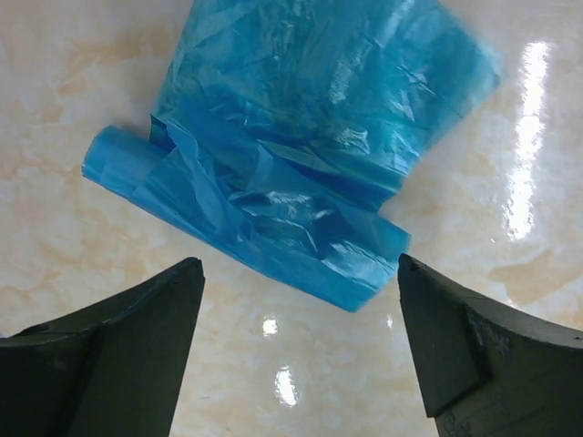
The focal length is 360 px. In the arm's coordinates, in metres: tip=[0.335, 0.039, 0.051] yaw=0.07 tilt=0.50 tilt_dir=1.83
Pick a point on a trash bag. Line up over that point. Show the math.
Trash bag: at (298, 108)
Where the gripper would land: (298, 263)
Gap right in the image: about -0.002 m
Gap up in the image: about 0.060 m
Image right, in the arm's axes = (cos(yaw), sin(yaw)) = (cos(0.07), sin(0.07)) = (0.998, 0.070)
Image up, in the arm's axes = (-sin(yaw), cos(yaw)) = (-0.070, 0.998)
Move = gap right * image right + gap up * image up = -0.002 * (0.998, 0.070) + 0.060 * (-0.070, 0.998) = (-0.006, 0.060) m
Goal = tip + move = (0.335, 0.039) + (-0.006, 0.060) = (0.329, 0.099) m
Length of the move = sqrt((-0.006)^2 + 0.060^2) = 0.060 m
Lined up before moving (within 0.02 m)? 0.060 >= 0.02, so no
